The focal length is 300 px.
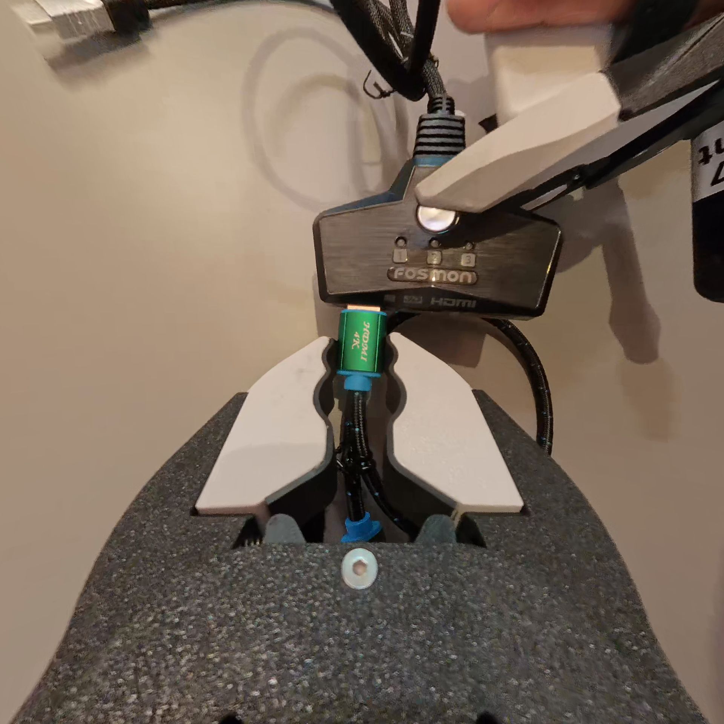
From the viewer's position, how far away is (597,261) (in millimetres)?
194

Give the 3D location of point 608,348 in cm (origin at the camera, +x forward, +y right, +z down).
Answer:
(18.5, 15.0, -0.8)

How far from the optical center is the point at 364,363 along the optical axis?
0.405ft

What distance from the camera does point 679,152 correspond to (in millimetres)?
221

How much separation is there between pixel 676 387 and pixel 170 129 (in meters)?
0.329

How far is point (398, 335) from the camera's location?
124 mm

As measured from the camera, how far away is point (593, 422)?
0.573ft

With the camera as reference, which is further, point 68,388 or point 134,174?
point 134,174

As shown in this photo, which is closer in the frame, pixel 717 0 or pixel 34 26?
pixel 717 0

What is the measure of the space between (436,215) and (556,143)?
40 millimetres

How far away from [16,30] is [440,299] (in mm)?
257

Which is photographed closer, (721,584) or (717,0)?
(717,0)

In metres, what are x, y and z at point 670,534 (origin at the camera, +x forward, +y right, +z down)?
(0.171, 0.174, 0.097)

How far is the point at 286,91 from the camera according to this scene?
177 mm

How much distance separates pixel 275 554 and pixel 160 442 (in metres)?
0.115

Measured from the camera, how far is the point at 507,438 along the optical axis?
0.255ft

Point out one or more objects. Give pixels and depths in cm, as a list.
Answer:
- black switch box (435, 270): 11.8 cm
- green plug (358, 341): 12.3 cm

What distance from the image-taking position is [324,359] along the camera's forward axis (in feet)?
0.358
